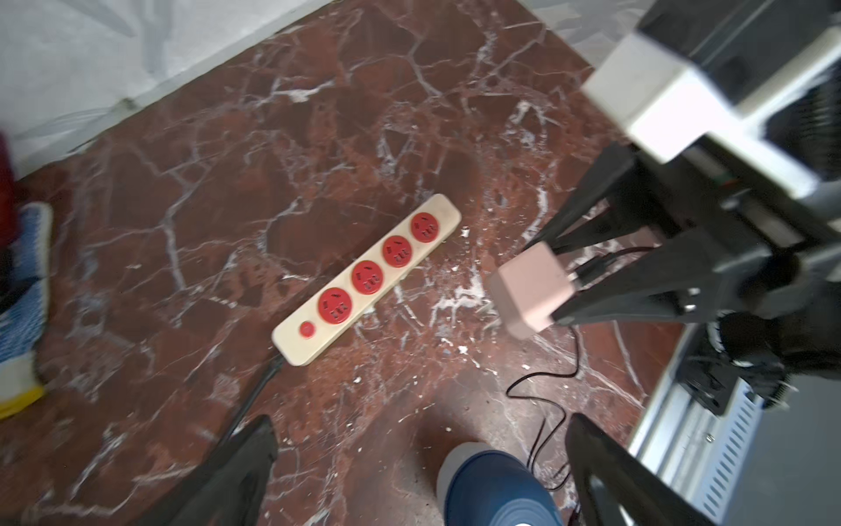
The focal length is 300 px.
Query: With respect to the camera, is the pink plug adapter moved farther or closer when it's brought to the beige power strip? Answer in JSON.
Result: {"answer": "farther"}
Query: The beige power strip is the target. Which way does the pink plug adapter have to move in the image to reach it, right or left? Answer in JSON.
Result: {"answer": "left"}
